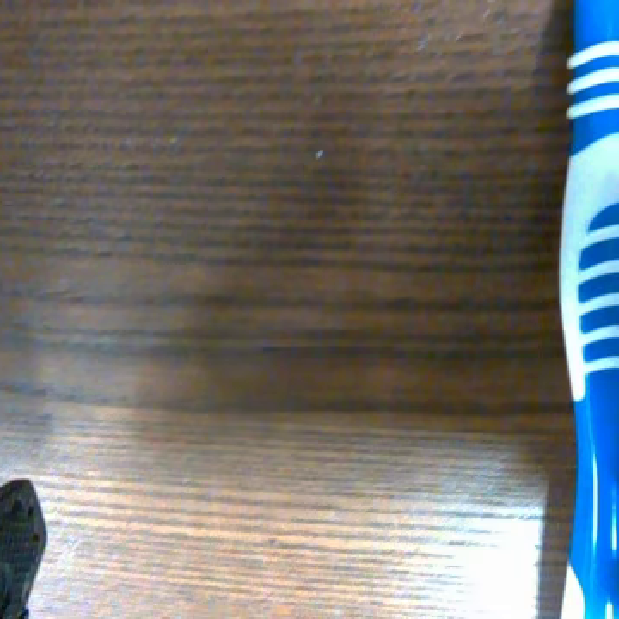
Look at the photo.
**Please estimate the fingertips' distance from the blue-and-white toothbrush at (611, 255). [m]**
About 0.062 m.

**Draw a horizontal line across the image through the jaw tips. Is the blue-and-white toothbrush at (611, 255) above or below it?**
Above.

